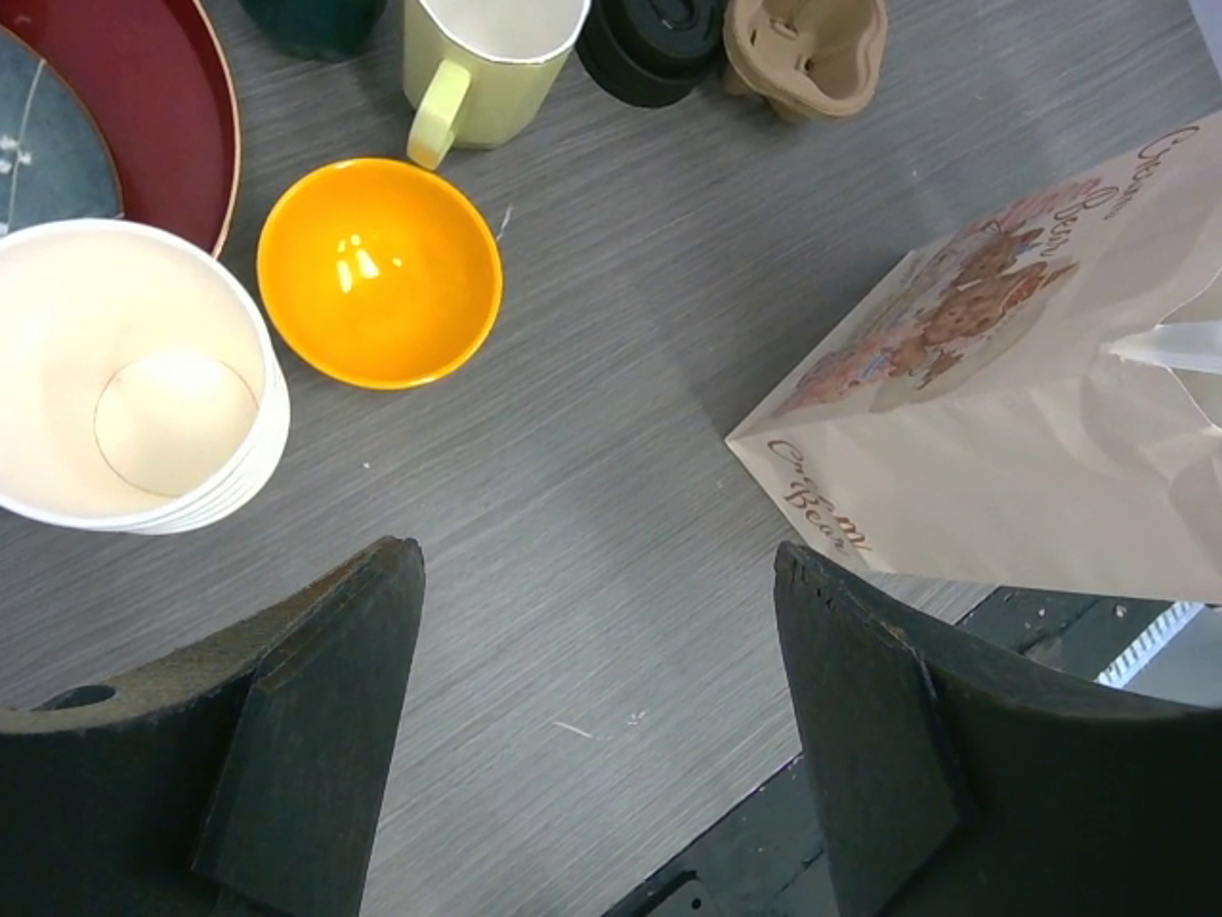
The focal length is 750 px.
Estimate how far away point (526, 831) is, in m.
0.414
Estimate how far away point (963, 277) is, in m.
0.404
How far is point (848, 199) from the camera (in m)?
0.521
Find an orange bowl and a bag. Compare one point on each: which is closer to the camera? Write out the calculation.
Orange bowl: pixel (379, 262), depth ≈ 38.8 cm
Bag: pixel (1007, 419), depth ≈ 28.6 cm
Compare the depths: 28.6 < 38.8
Closer: bag
